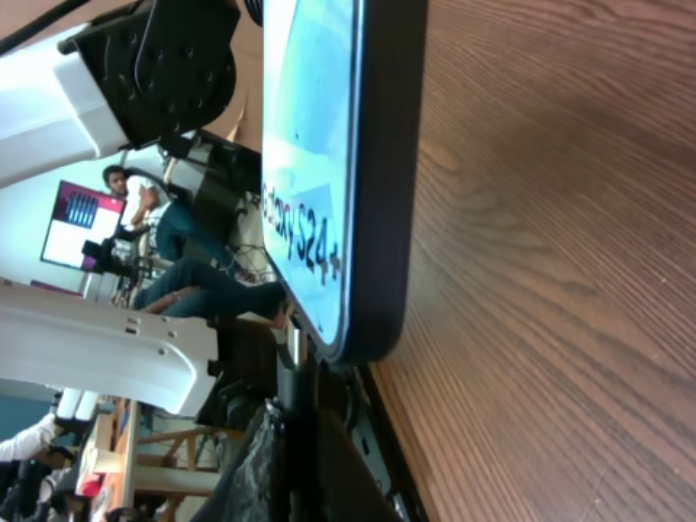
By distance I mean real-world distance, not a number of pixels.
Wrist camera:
The spot at pixel (386, 460) lies at a distance from the spot at pixel (138, 76) of about 32.8 cm.
The spot at pixel (383, 409) lies at a distance from the spot at pixel (579, 28) of about 35.2 cm.
The spot at pixel (616, 112) lies at a distance from the spot at pixel (508, 218) of about 10.0 cm.
Of the spot at pixel (616, 112) and the spot at pixel (579, 28), nearest the camera position is the spot at pixel (616, 112).
The camera sees the spot at pixel (138, 76) at a depth of 21.3 cm.
